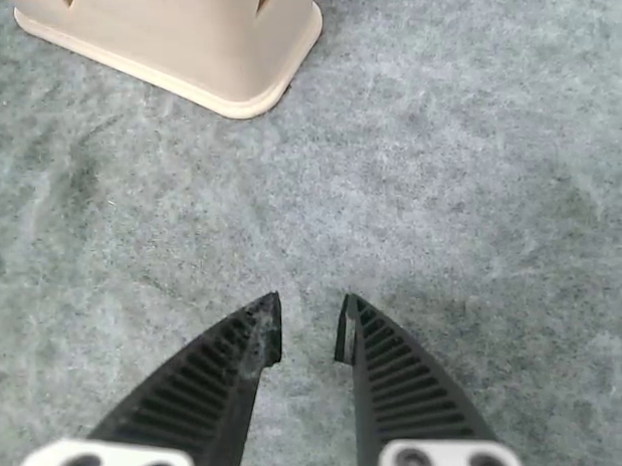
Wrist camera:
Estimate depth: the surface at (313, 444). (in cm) 15 cm
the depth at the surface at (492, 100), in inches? 8 in
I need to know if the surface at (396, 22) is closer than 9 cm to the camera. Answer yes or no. no
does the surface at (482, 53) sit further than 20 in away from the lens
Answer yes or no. no
